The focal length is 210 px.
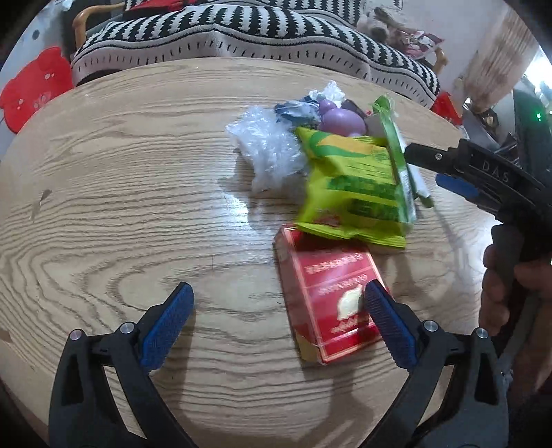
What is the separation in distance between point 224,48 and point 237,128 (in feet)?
2.038

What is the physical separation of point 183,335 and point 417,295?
189 millimetres

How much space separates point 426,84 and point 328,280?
107.6cm

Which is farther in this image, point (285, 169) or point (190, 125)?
point (190, 125)

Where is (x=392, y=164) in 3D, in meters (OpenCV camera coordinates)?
(0.085, -0.043, 0.134)

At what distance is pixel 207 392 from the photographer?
3.80 inches

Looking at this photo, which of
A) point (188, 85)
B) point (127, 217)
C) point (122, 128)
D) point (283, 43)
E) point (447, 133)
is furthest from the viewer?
point (283, 43)

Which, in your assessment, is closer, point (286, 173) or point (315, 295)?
point (315, 295)

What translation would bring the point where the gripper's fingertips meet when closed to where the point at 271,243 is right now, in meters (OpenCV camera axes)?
(-0.004, -0.021, 0.020)

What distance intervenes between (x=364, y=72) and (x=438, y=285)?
2.589ft

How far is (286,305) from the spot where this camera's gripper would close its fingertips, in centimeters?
2.0

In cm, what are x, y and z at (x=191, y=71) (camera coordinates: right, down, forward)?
(-12.9, -23.1, 24.3)

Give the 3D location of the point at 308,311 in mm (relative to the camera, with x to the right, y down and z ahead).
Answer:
(17, 48, 108)

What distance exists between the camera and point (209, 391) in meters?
0.097

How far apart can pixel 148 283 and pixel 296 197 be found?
0.126 metres

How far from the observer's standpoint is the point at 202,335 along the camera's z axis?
0.114 m

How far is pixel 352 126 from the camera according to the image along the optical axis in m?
0.163

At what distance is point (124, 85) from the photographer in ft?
0.697

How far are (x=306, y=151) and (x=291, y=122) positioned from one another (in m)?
0.031

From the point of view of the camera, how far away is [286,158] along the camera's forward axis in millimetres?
137

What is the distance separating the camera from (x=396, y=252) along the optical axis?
168 millimetres

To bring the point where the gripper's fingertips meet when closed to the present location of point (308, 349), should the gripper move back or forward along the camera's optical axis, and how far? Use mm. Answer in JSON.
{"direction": "back", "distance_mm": 22}

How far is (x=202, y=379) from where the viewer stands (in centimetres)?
10.0

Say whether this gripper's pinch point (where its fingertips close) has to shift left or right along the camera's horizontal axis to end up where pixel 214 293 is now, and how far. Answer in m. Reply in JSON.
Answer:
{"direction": "left", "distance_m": 0.040}

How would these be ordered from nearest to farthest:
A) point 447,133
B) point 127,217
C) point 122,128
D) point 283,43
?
point 127,217 < point 122,128 < point 447,133 < point 283,43

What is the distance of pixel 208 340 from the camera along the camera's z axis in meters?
0.113

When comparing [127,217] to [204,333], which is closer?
[204,333]
